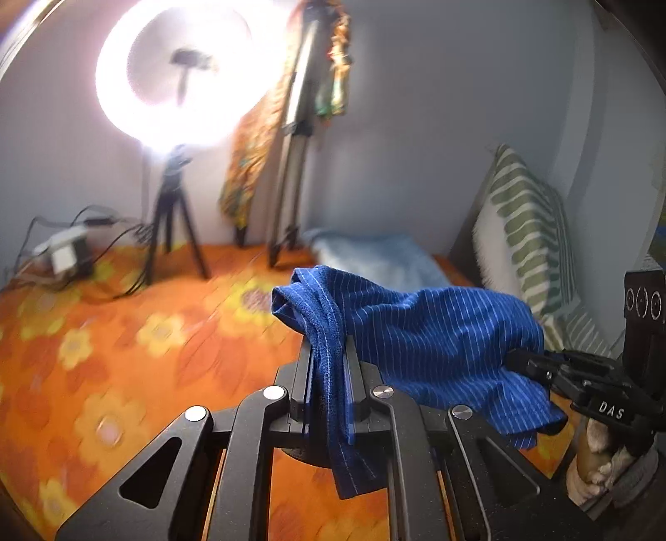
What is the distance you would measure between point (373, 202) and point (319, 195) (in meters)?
0.133

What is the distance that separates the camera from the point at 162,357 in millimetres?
255

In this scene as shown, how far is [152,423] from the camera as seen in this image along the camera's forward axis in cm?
18.5

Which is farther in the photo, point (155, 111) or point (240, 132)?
point (240, 132)

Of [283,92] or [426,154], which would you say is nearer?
[283,92]

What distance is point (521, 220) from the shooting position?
1.780ft

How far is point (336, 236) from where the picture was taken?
1.674 ft

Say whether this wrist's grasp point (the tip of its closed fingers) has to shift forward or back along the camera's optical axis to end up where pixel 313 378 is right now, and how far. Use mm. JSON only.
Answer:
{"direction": "back", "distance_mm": 41}

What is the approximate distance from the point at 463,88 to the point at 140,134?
68.0 centimetres

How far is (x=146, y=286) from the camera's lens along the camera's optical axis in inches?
13.32

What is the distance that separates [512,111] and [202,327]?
0.944m

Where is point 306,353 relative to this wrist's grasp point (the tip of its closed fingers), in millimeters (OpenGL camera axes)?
(-9, 3, 27)

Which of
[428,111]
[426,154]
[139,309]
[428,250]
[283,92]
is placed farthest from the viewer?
[428,250]

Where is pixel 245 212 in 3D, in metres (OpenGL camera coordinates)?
(-0.153, 0.119, -0.444)

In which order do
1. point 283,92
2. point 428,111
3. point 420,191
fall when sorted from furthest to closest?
point 420,191
point 428,111
point 283,92

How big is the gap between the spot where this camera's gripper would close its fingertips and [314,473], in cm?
17.1

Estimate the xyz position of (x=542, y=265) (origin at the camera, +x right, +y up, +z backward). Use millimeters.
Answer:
(564, 29, -497)

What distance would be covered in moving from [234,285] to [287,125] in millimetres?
268

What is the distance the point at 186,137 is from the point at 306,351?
352mm

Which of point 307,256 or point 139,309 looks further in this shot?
point 307,256

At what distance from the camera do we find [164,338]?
27.7 cm

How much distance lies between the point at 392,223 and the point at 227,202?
1.299ft

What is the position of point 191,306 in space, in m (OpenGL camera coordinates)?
(-0.201, -0.044, -0.336)

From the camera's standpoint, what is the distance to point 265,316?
0.362 metres

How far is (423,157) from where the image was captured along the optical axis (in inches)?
21.08

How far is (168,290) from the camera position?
1.139ft

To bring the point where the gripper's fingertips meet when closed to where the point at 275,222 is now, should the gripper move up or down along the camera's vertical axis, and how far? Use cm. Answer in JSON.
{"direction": "up", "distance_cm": 12.8}
